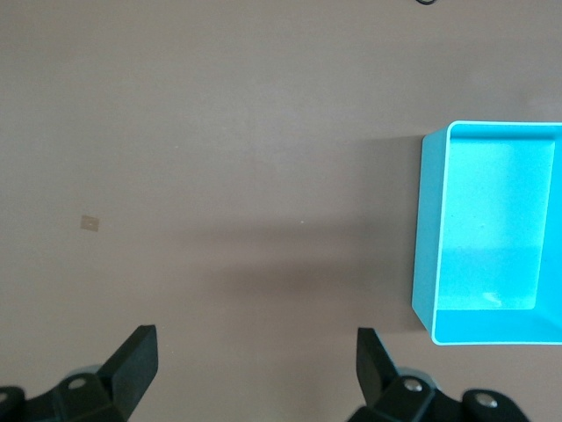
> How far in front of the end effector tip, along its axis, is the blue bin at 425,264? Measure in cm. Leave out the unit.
36.0
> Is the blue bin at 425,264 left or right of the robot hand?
right
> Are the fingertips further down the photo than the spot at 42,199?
yes
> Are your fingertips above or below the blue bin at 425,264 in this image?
below
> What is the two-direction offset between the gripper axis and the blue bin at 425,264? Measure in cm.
23.7 right, then 6.4 down
